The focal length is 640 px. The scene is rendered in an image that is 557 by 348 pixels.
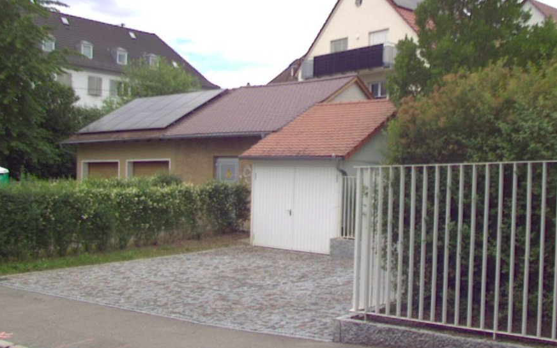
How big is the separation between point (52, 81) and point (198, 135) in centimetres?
1465

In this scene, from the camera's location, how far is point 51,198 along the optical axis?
13.8m

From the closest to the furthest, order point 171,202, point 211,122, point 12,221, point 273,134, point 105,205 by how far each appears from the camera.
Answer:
point 12,221 → point 105,205 → point 171,202 → point 273,134 → point 211,122

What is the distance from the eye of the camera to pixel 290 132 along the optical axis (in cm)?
1759

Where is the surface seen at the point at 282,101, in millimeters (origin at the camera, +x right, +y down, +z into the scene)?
(120, -2281, 20734)

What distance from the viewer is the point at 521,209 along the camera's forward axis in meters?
5.46

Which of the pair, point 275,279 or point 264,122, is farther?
point 264,122

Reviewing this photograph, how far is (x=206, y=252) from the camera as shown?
15.4 m

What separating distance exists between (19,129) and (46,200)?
16.1m

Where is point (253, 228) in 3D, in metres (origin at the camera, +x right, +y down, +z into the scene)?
(-0.75, 1.59, 18.86)

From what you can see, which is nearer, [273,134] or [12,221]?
[12,221]

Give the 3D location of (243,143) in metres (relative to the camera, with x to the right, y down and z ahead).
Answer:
(-1.09, -0.91, 19.73)

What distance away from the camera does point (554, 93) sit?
17.2 feet

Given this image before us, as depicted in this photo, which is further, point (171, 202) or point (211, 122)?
point (211, 122)

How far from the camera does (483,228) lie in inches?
220

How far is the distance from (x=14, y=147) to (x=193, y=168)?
10690 mm

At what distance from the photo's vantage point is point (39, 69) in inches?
1073

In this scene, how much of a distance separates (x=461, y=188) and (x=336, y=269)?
6781 millimetres

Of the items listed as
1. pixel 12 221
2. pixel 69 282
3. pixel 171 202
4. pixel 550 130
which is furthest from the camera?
pixel 171 202

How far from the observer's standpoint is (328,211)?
15564 mm

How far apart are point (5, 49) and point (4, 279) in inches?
760

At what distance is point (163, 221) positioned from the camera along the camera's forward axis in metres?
16.4

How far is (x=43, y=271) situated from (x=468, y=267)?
921 cm
